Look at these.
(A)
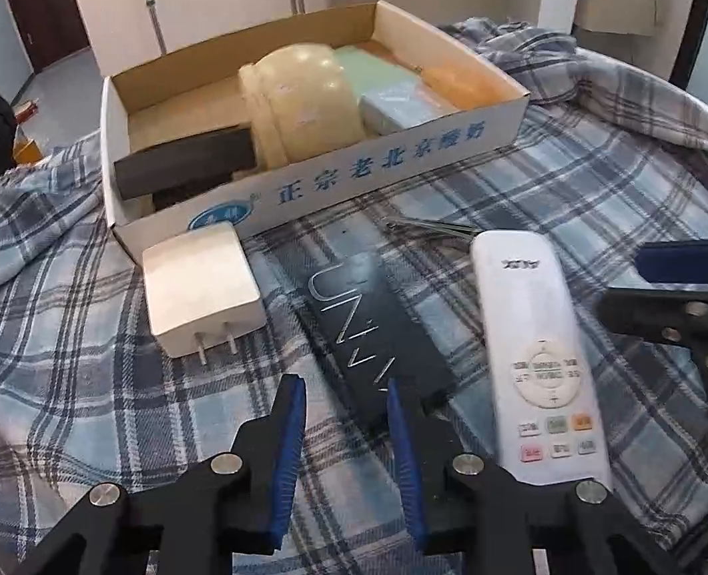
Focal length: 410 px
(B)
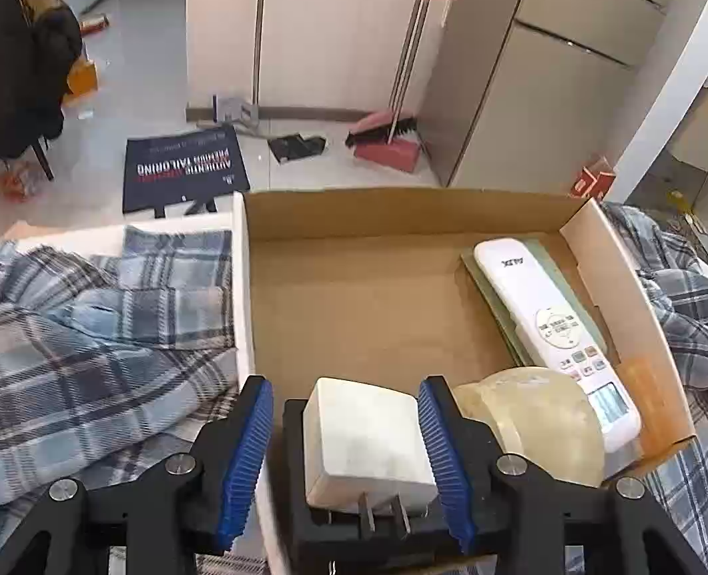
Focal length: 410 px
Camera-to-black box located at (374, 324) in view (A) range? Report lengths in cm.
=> I'd say 15 cm.
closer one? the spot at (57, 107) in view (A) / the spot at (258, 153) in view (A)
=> The spot at (258, 153) in view (A).
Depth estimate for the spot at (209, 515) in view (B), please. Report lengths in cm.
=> About 6 cm.
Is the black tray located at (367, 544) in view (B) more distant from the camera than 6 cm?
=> Yes.
